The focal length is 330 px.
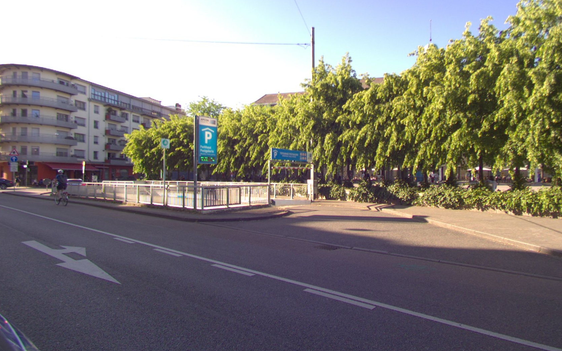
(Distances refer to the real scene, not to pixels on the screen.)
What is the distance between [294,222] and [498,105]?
870 centimetres

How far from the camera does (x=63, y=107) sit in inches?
2136

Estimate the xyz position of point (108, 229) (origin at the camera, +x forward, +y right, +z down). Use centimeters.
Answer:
(979, -504, 154)

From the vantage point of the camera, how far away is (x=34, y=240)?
7957 millimetres

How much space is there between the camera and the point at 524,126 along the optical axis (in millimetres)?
11104

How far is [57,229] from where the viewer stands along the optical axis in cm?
979

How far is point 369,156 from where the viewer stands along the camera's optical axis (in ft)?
56.3

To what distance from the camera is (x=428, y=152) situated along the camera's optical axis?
1484 centimetres

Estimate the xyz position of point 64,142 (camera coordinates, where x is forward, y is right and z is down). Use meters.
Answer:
(54.28, -35.29, -5.17)

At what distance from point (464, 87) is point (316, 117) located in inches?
325

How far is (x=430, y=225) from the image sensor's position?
10.7 m

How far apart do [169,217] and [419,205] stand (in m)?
11.1

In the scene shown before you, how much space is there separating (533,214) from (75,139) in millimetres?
64857

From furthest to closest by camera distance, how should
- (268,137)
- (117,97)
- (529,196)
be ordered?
(117,97)
(268,137)
(529,196)

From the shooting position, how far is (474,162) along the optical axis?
525 inches

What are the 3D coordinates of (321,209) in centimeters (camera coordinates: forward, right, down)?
(1709, 205, 166)

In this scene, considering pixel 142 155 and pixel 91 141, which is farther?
pixel 91 141

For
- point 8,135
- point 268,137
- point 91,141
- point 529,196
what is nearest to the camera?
point 529,196

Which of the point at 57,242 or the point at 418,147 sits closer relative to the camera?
the point at 57,242

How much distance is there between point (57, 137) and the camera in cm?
4698

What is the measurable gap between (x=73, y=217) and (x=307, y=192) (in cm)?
1383

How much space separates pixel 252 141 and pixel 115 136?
48.8m

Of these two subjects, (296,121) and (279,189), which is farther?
(279,189)
